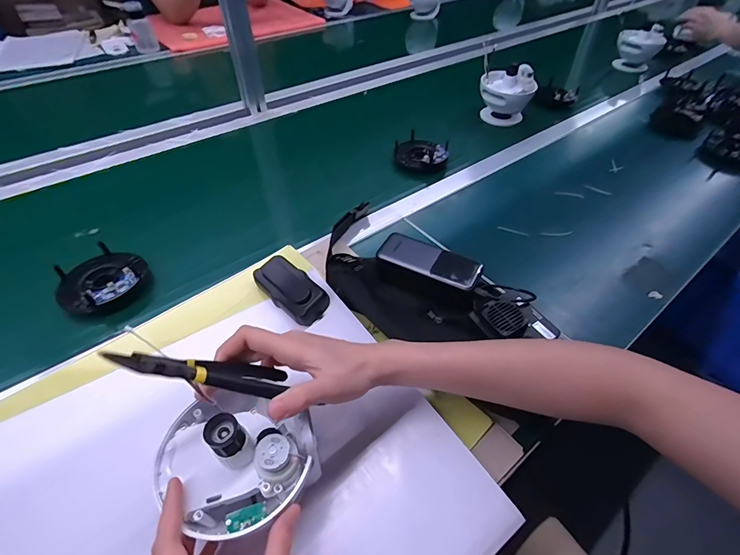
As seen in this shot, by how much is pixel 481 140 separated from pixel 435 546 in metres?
0.841

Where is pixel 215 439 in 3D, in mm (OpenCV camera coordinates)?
(-109, 115, 272)

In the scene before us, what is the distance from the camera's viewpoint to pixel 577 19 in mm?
1521

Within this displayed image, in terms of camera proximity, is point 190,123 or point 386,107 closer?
point 190,123

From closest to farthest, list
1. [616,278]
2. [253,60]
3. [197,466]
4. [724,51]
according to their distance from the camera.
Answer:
1. [197,466]
2. [616,278]
3. [253,60]
4. [724,51]

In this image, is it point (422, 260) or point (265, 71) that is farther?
point (265, 71)

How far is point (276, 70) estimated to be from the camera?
1525mm

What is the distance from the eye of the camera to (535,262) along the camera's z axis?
0.616m

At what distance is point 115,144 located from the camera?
75.0 centimetres

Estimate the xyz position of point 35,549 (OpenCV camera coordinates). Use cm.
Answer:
(-30.7, 25.0, 35.5)

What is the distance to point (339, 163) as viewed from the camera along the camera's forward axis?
1.005m

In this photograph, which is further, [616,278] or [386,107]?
[386,107]

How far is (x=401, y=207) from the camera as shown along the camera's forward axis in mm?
623

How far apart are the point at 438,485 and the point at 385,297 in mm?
214

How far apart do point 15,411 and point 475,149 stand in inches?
37.17

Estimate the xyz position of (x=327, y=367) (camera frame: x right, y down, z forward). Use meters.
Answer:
(-0.034, 0.073, 0.309)

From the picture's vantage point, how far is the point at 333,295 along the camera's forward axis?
477 mm

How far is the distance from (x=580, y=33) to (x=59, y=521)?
209.6 cm

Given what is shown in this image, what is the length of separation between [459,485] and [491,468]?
0.048m

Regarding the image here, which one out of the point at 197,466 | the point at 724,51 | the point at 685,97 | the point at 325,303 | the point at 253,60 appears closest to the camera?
the point at 197,466

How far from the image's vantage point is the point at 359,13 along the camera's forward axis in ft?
4.636

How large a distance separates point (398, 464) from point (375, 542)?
0.210 ft

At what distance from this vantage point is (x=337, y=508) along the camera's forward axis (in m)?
0.340
